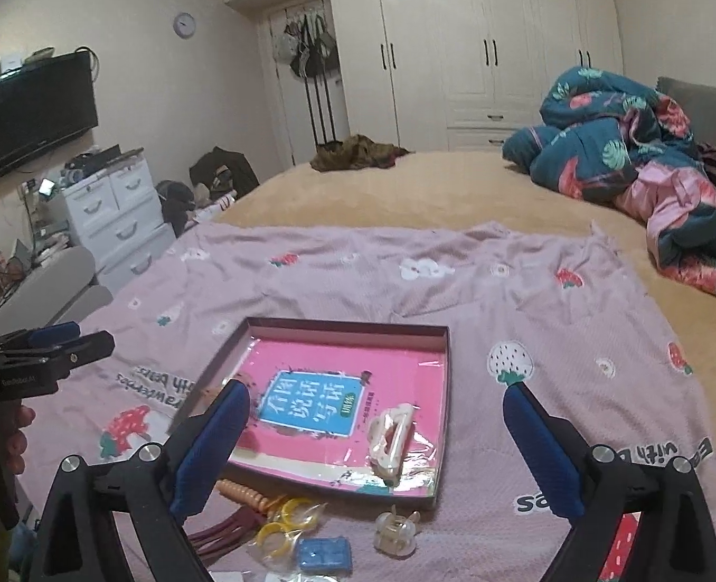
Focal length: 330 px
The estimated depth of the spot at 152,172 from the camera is 69 in.
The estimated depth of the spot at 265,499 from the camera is 10 in.
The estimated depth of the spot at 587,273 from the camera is 19 in.
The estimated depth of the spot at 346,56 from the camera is 83 in.
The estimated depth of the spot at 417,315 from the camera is 19 in.
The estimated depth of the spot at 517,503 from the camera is 9 in.
